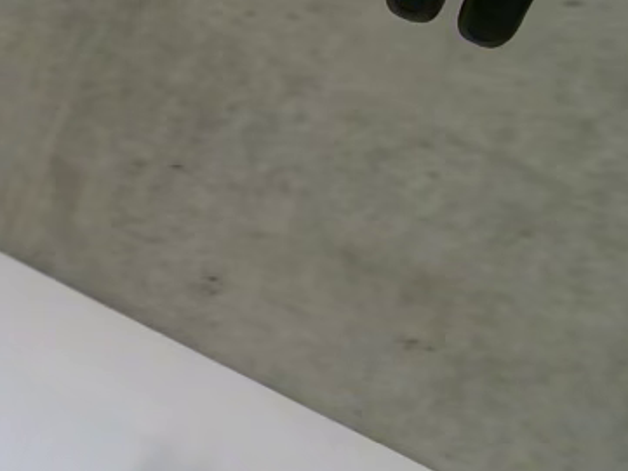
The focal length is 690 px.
The spot at pixel <552, 171> is how far from the camera?
0.64 m.
Check whether the distance from the camera to the spot at pixel <66, 409> is below 0.2 m.
No.
how far the spot at pixel <157, 223> from the spot at pixel <552, 171>
0.37 m.
So how far is the spot at pixel <508, 464> from the spot at pixel <66, 409>?
0.43 m.
If I'm looking through this camera, how far away is the spot at pixel <157, 223>?
0.68 m.
Please compute the straight-line distance between the spot at pixel <164, 92> and the spot at pixel <247, 409>.
0.31 m.
